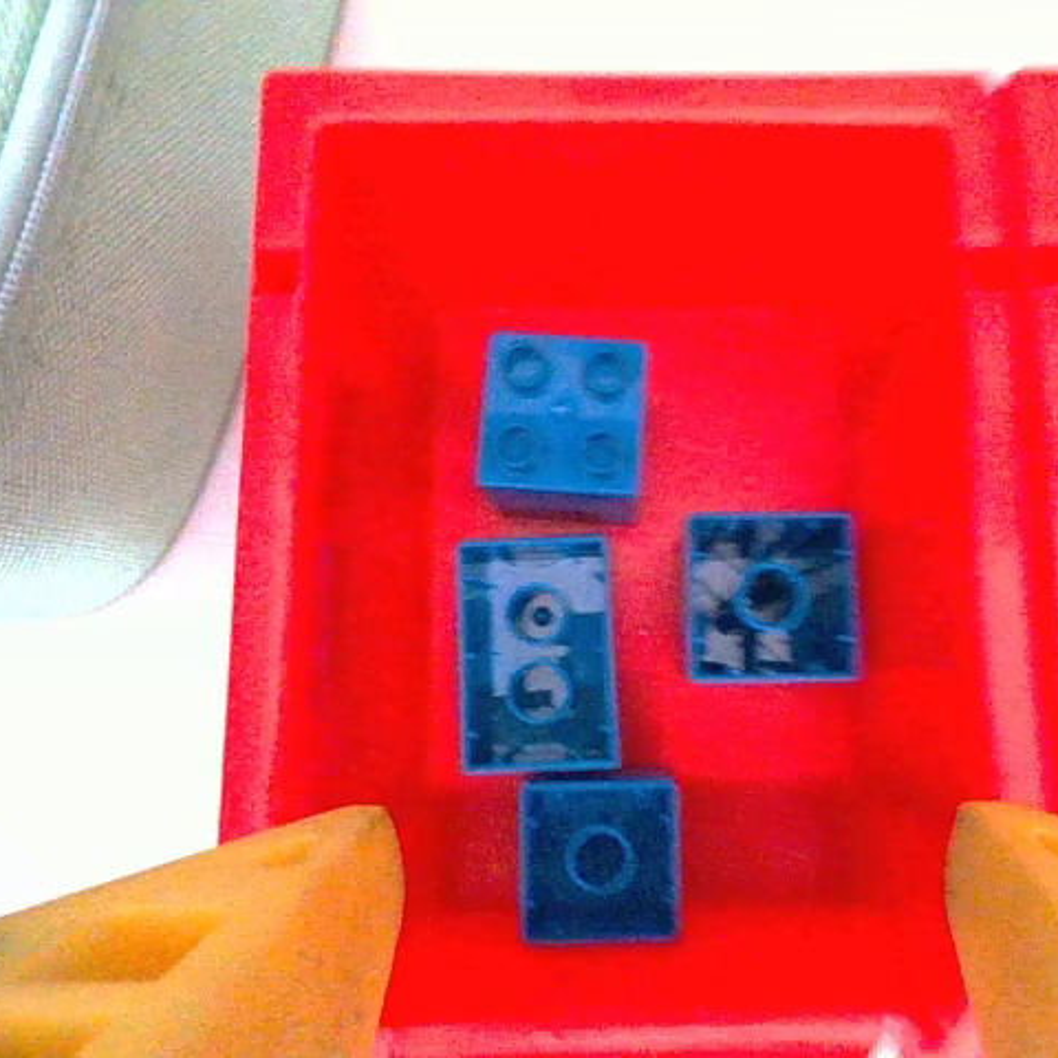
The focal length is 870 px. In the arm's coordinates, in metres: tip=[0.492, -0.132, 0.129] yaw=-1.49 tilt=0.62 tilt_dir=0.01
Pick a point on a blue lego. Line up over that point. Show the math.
Blue lego: pixel (600, 838)
Where the gripper would land: (651, 768)
Offset right in the image ≈ -0.010 m
Offset up in the image ≈ -0.014 m
Image right, in the arm's axes = (cos(yaw), sin(yaw)) = (cos(-1.49), sin(-1.49)) = (0.081, -0.997)
Image up, in the arm's axes = (-sin(yaw), cos(yaw)) = (0.997, 0.081)
Move = offset right × image right + offset up × image up = -0.010 × (0.081, -0.997) + (-0.014) × (0.997, 0.081) = (-0.015, 0.009) m
New position = tip + move = (0.492, -0.132) + (-0.015, 0.009) = (0.477, -0.123) m
Distance to move = √((-0.015)² + 0.009²) = 0.017 m
Lined up before the move (within 0.02 m)? 0.017 < 0.02, so yes
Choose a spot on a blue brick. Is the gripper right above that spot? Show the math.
Blue brick: pixel (772, 578)
Where the gripper would land: (651, 768)
Offset right in the image ≈ 0.023 m
Offset up in the image ≈ 0.036 m
Image right, in the arm's axes = (cos(yaw), sin(yaw)) = (cos(-1.49), sin(-1.49)) = (0.081, -0.997)
Image up, in the arm's axes = (-sin(yaw), cos(yaw)) = (0.997, 0.081)
Move = offset right × image right + offset up × image up = 0.023 × (0.081, -0.997) + 0.036 × (0.997, 0.081) = (0.038, -0.020) m
New position = tip + move = (0.492, -0.132) + (0.038, -0.020) = (0.530, -0.152) m
Distance to move = √(0.038² + (-0.020)²) = 0.043 m
Lined up (within 0.02 m)? 0.043 ≥ 0.02, so no
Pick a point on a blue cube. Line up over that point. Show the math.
Blue cube: pixel (565, 397)
Where the gripper would land: (651, 768)
Offset right in the image ≈ -0.016 m
Offset up in the image ≈ 0.073 m
Image right, in the arm's axes = (cos(yaw), sin(yaw)) = (cos(-1.49), sin(-1.49)) = (0.081, -0.997)
Image up, in the arm's axes = (-sin(yaw), cos(yaw)) = (0.997, 0.081)
Move = offset right × image right + offset up × image up = -0.016 × (0.081, -0.997) + 0.073 × (0.997, 0.081) = (0.071, 0.022) m
New position = tip + move = (0.492, -0.132) + (0.071, 0.022) = (0.563, -0.110) m
Distance to move = √(0.071² + 0.022²) = 0.074 m
Lined up before the move (within 0.02 m)? 0.074 ≥ 0.02, so no
